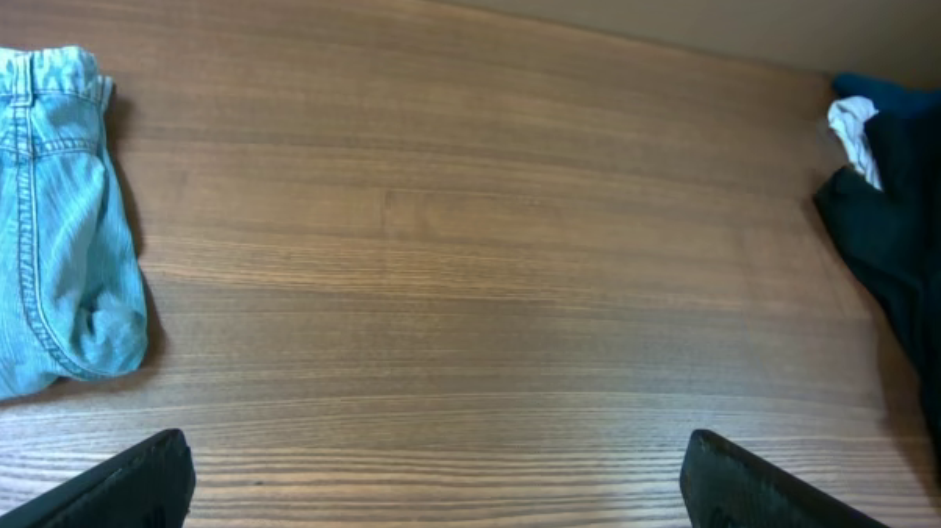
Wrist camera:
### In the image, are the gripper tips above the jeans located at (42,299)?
No

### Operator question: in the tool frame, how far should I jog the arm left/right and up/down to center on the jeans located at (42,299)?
Left 23.0cm, then down 6.7cm

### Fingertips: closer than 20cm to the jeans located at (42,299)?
No

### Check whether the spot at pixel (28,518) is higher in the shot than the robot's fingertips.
No

